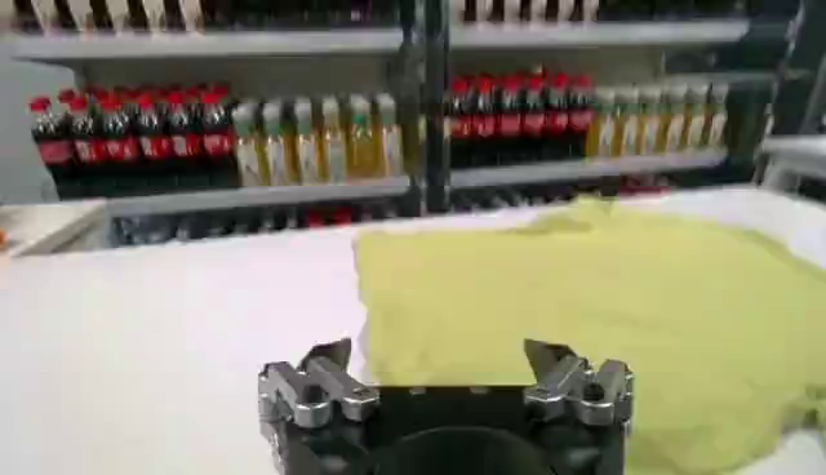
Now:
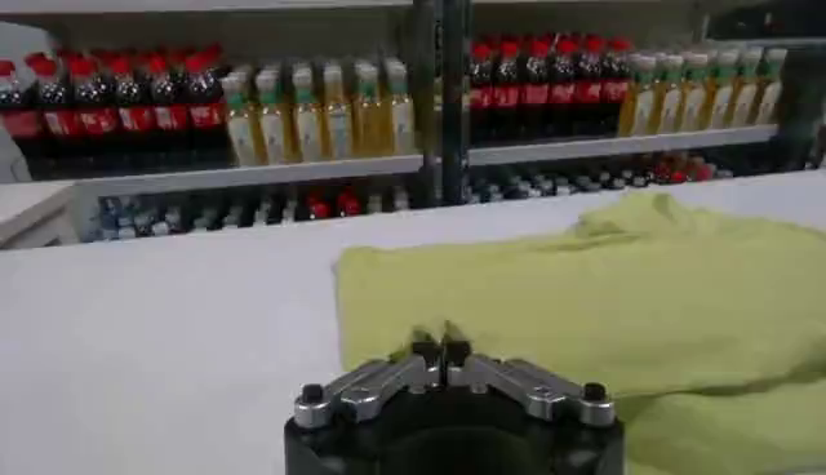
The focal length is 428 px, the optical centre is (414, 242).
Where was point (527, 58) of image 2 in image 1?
[501, 93]
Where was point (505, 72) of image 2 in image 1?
[482, 105]
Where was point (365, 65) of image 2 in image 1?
[359, 99]
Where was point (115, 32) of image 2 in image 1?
[135, 71]
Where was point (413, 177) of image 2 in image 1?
[400, 199]
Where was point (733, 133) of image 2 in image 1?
[688, 157]
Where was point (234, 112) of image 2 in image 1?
[242, 141]
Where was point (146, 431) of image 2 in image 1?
[203, 364]
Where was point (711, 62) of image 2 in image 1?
[664, 96]
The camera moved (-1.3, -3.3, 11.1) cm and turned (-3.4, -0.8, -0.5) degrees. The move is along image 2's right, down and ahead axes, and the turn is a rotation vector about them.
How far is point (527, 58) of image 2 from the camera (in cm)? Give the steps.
Same point in image 1: (501, 93)
Lens distortion: small
With the camera's turn undone = (501, 93) rotated by (3.4, 0.8, 0.5) degrees = (511, 64)
Parallax in x = 511 − 527 = -16 px
Pixels from centre = 511 − 414 = 97 px
Depth = (focal length × move right − pixels from centre × move ahead) ÷ parallax = (428 × (-1.3) − 97 × 11.1) ÷ (-16) = (-556.4 − 1076.7) ÷ (-16) = -1633.1 ÷ (-16) = 102.1 cm
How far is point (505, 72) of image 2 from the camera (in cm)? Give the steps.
Same point in image 1: (482, 105)
Lens distortion: small
With the camera's turn undone = (482, 105) rotated by (3.4, 0.8, 0.5) degrees = (491, 77)
Parallax in x = 491 − 505 = -14 px
Pixels from centre = 491 − 414 = 77 px
Depth = (focal length × move right − pixels from centre × move ahead) ÷ parallax = (428 × (-1.3) − 77 × 11.1) ÷ (-14) = (-556.4 − 854.7) ÷ (-14) = -1411.1 ÷ (-14) = 100.8 cm
